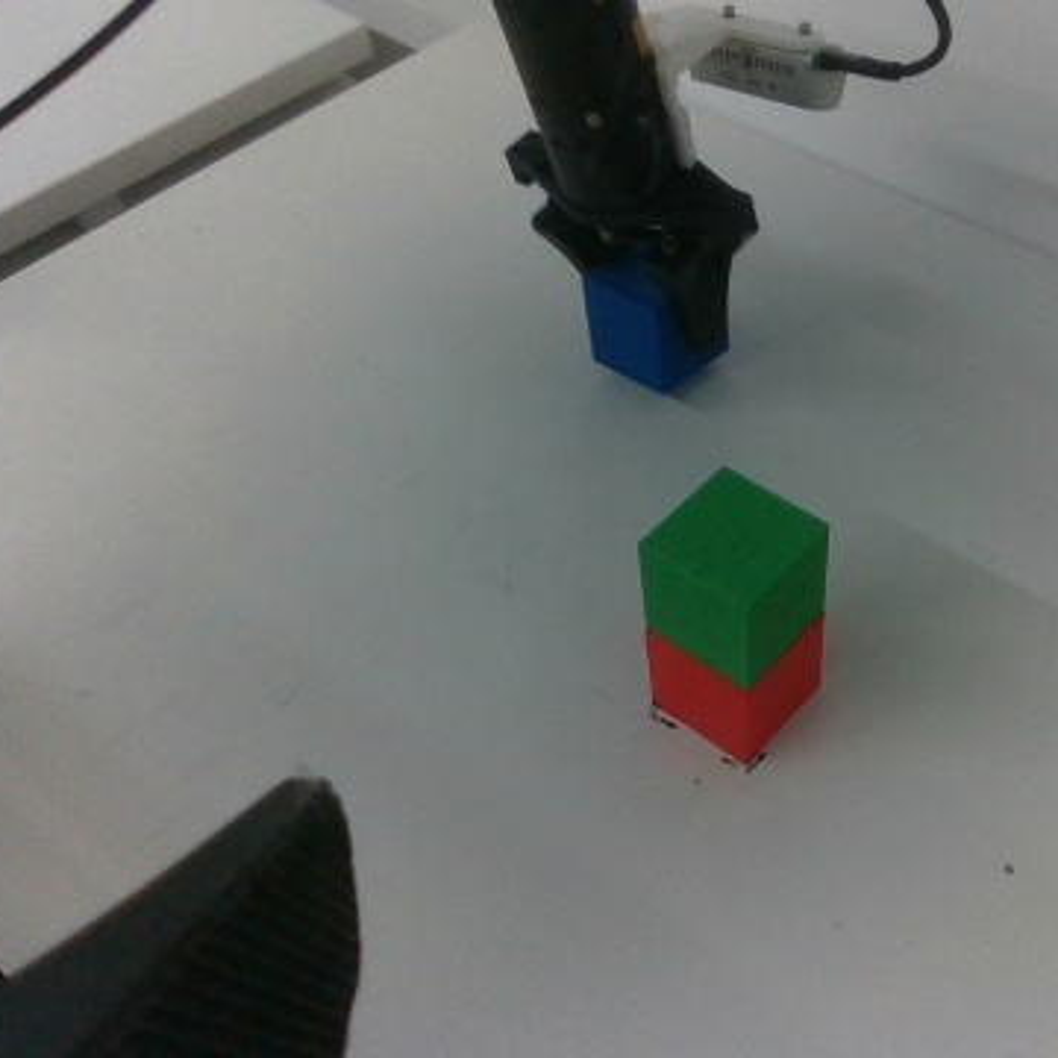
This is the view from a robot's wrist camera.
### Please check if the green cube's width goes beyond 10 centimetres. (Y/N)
N

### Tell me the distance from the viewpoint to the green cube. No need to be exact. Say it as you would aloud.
Forty-six centimetres

